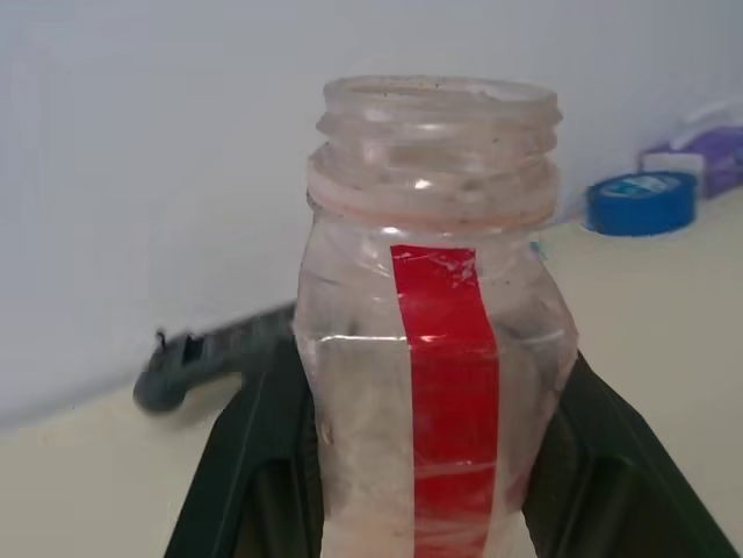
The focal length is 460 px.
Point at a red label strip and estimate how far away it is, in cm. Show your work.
Location: (455, 372)
Endpoints: (412, 403), (498, 396)
Size in the image = sqrt((498 - 412)^2 + (403 - 396)^2) = 86 px
True size: about 1.1 cm
Depth = focal length * true size / size in the image = 460 * 1.1 / 86 = 5.9 cm
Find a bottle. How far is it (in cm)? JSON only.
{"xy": [437, 337], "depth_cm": 5.8}
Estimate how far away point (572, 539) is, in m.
0.065
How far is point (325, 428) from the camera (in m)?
0.067
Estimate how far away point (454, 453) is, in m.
0.063
